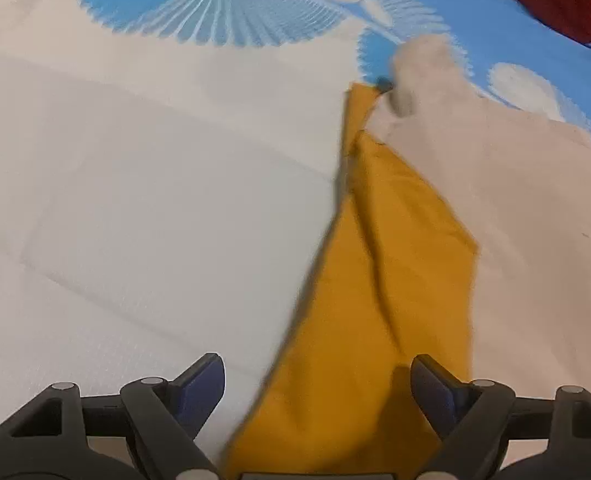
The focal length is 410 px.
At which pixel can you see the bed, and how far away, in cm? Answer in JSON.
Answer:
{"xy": [85, 204], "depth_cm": 20.3}

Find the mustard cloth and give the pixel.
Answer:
[376, 314]

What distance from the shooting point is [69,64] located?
9.58 inches

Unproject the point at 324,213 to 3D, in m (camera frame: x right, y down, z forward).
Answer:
(0.017, -0.016, 0.241)

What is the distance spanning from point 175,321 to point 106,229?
62 mm

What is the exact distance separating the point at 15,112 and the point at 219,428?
232 millimetres

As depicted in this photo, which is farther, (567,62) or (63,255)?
(567,62)

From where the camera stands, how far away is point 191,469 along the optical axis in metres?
0.062

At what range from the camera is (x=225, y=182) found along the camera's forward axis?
9.17 inches

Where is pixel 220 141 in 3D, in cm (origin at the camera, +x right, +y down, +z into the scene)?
(-4.6, -6.1, 24.6)

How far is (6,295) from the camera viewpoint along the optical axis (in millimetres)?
168

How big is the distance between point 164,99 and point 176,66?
0.036 meters

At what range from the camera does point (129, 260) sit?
0.196 meters

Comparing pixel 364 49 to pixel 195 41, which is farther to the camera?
pixel 364 49

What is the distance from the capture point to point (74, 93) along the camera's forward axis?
23.4 cm

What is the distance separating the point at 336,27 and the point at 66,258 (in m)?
0.303

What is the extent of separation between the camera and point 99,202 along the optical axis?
20.6 centimetres

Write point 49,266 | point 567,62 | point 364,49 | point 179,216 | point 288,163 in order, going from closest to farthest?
point 49,266, point 179,216, point 288,163, point 364,49, point 567,62

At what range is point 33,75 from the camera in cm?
23.1
